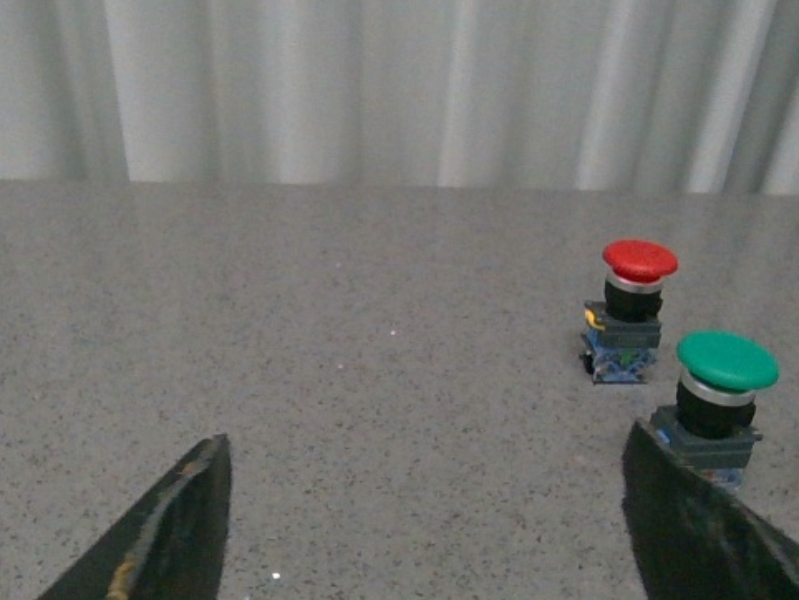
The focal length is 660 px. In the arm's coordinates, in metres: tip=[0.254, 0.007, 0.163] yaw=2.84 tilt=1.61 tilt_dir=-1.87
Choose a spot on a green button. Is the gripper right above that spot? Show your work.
Green button: pixel (725, 382)
Going straight down, the gripper lands: below the picture
Offset right in the picture ≈ 0.140 m
Offset up in the picture ≈ 0.137 m
Picture right, in the arm's axes = (cos(yaw), sin(yaw)) = (cos(2.84), sin(2.84)) = (-0.955, 0.297)
Picture up, in the arm's axes = (-sin(yaw), cos(yaw)) = (-0.297, -0.955)
Move = offset right × picture right + offset up × picture up = 0.140 × (-0.955, 0.297) + 0.137 × (-0.297, -0.955) = (-0.174, -0.089) m
Target = tip + move = (0.254, 0.007) + (-0.174, -0.089) = (0.080, -0.082) m
Distance to move = √((-0.174)² + (-0.089)²) = 0.195 m
Lined up (within 0.02 m)? 0.195 ≥ 0.02, so no
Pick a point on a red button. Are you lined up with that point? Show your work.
Red button: pixel (635, 307)
Going straight down, the gripper lands: below the picture
Offset right in the picture ≈ 0.146 m
Offset up in the picture ≈ 0.236 m
Picture right, in the arm's axes = (cos(yaw), sin(yaw)) = (cos(2.84), sin(2.84)) = (-0.955, 0.297)
Picture up, in the arm's axes = (-sin(yaw), cos(yaw)) = (-0.297, -0.955)
Move = offset right × picture right + offset up × picture up = 0.146 × (-0.955, 0.297) + 0.236 × (-0.297, -0.955) = (-0.210, -0.182) m
Target = tip + move = (0.254, 0.007) + (-0.210, -0.182) = (0.044, -0.175) m
Distance to move = √((-0.210)² + (-0.182)²) = 0.278 m
Lined up (within 0.02 m)? 0.278 ≥ 0.02, so no
